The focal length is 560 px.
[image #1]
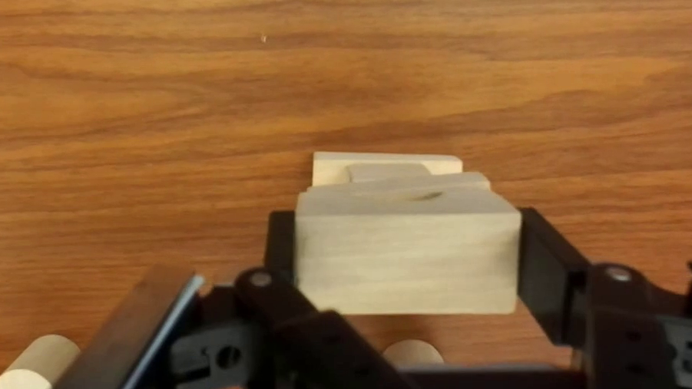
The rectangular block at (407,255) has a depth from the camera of 0.154m.
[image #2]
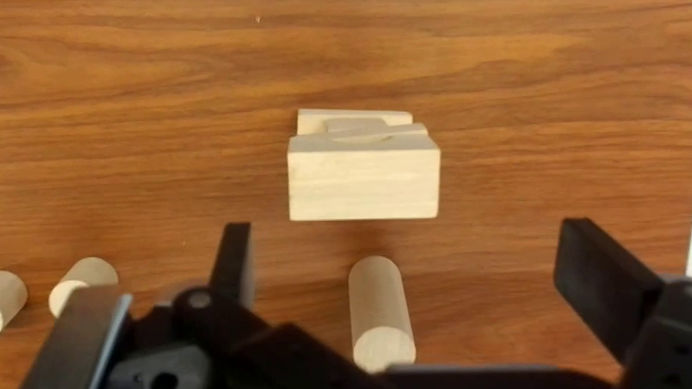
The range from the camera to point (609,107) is 0.316m.
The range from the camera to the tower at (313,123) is 0.296m.
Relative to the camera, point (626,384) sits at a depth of 0.088m.
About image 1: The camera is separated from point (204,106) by 0.239m.
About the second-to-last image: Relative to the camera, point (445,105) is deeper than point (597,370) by 0.150m.
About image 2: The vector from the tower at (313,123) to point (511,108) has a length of 0.110m.
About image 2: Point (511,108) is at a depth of 0.314m.
